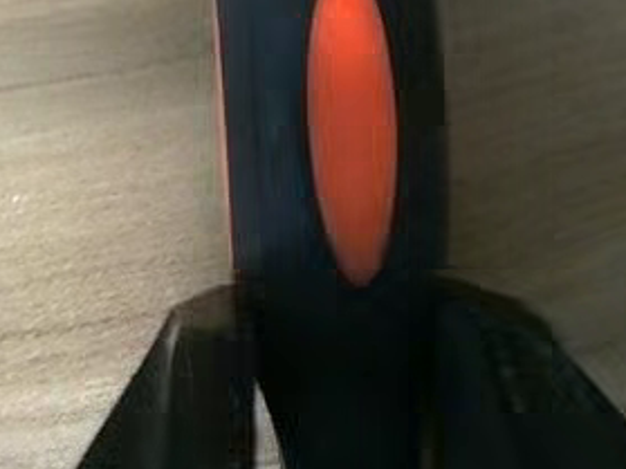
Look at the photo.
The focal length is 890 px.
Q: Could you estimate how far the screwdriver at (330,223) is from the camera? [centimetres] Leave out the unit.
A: 9.1
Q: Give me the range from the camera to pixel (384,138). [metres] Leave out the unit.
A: 0.090
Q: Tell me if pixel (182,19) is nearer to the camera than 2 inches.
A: No
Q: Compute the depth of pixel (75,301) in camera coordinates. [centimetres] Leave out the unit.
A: 12.1
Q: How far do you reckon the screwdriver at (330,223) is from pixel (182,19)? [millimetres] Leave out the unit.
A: 42
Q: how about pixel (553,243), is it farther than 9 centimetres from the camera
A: Yes
